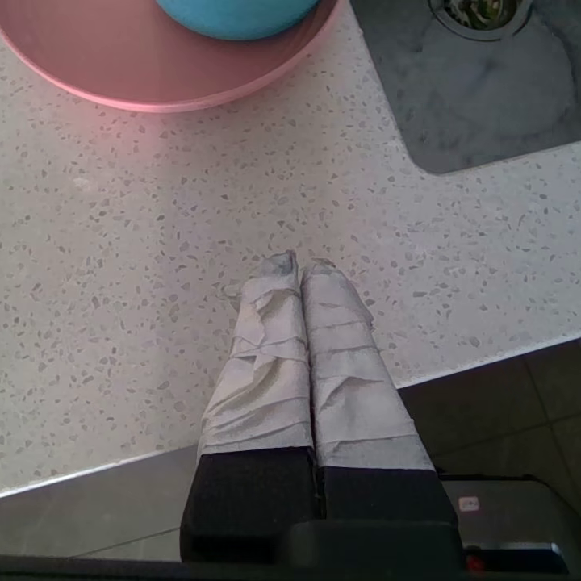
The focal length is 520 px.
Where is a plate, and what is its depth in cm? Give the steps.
Location: (129, 68)
Endpoints: (18, 56), (305, 56)
Apparent size = 305 − 18 = 287 px
Real size ≈ 14.7 cm
Distance = focal length × real size / apparent size = 520 × 14.7 / 287 = 26.6 cm
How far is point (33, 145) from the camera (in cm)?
28.7
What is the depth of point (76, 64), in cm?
28.4
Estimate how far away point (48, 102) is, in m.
0.294
